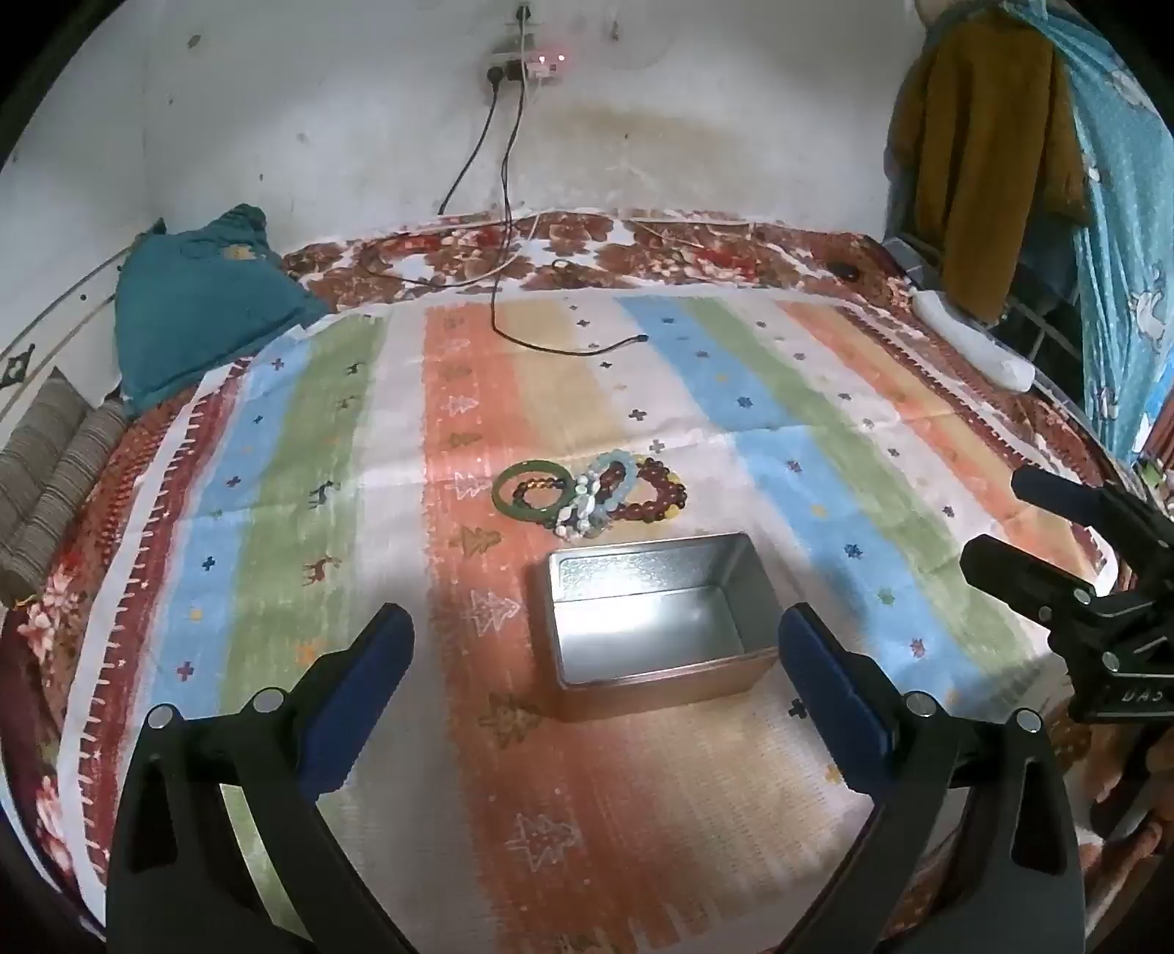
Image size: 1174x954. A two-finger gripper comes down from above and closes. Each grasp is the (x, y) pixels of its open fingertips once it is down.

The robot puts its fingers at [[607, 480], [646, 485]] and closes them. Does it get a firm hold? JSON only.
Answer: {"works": true}

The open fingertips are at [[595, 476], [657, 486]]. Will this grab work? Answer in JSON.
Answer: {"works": true}

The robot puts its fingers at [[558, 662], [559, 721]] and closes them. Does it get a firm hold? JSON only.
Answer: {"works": false, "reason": "finger_hits_object"}

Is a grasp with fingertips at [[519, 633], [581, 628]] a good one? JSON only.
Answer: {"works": true}

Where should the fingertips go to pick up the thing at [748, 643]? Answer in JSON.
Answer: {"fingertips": [[666, 658], [678, 721]]}

